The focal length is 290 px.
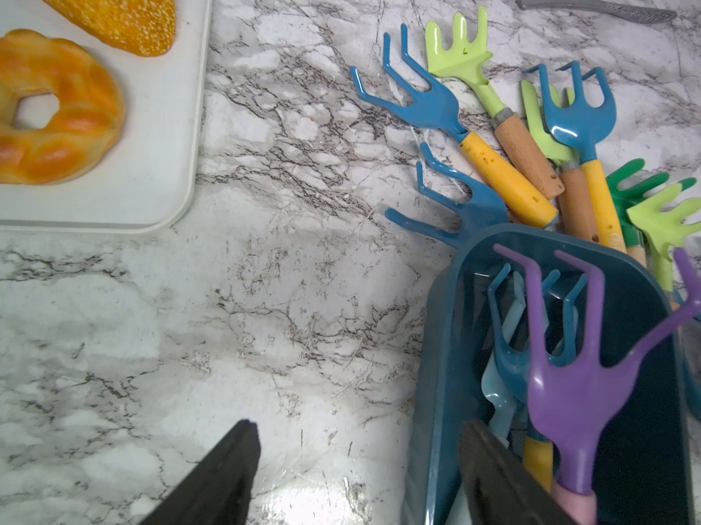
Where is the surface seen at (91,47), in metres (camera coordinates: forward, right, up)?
(0.236, -0.203, 0.158)

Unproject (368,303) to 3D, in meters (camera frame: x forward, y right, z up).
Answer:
(0.228, 0.014, -0.031)

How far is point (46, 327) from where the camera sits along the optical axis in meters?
0.19

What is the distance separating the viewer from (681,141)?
12.51 inches

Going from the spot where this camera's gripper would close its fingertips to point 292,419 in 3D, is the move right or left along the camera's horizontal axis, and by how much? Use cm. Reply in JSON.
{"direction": "left", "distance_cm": 4.2}

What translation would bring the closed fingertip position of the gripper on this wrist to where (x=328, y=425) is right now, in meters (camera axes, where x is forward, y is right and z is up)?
(0.111, -0.017, -0.056)

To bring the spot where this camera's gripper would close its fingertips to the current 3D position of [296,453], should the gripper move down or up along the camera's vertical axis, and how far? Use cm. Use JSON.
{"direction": "down", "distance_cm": 7.0}

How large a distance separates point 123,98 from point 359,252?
215 mm

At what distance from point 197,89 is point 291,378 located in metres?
0.23

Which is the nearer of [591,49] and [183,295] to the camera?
[183,295]

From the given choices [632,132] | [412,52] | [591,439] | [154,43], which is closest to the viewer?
[591,439]

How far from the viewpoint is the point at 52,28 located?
23.4 cm

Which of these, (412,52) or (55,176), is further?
(412,52)

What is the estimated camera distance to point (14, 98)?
21.2cm

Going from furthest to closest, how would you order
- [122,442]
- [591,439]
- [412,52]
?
[412,52]
[122,442]
[591,439]

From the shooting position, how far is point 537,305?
0.17m

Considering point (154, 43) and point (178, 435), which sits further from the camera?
point (154, 43)

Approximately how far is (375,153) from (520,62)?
0.19 m

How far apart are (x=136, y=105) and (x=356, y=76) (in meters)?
0.18

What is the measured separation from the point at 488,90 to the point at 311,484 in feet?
1.11

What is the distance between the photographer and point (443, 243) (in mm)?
249

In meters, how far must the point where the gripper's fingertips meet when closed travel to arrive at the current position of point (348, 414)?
0.12

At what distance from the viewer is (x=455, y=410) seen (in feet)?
0.71

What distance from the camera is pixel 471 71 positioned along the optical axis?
287mm

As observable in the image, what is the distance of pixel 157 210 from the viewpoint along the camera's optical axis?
0.22 metres

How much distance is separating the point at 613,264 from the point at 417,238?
133 mm

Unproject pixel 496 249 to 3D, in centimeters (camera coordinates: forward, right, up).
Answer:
(20.0, 10.0, 0.8)
